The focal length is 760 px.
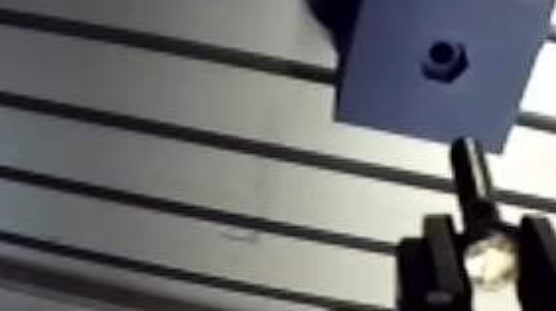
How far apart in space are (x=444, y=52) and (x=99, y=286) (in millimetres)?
278

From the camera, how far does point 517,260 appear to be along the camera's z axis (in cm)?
16.6

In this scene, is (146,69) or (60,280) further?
(60,280)

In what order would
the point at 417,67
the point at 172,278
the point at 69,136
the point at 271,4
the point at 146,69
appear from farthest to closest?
the point at 172,278, the point at 69,136, the point at 146,69, the point at 271,4, the point at 417,67

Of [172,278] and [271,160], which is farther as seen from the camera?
[172,278]

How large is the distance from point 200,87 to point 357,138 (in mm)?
87

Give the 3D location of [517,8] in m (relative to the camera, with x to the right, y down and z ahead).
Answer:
(0.092, -0.058, 0.280)

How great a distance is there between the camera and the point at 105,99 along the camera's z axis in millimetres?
399

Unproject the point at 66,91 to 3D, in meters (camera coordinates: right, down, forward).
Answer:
(-0.115, -0.035, 0.399)

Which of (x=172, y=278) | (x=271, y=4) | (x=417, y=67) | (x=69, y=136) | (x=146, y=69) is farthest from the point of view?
(x=172, y=278)

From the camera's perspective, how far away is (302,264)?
0.446 m

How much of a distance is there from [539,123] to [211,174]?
180mm

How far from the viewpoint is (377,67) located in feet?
0.979

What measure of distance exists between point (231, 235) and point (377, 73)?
0.174 metres

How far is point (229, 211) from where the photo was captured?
0.429m

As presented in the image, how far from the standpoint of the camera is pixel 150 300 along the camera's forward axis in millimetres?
470

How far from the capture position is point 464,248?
0.160 metres

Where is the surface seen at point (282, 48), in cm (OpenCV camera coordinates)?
(0.2, -5.3, 37.4)

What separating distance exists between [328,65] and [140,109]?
103mm

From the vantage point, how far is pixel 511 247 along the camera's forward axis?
0.168m

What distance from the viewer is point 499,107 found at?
0.301 metres

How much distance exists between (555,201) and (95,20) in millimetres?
271
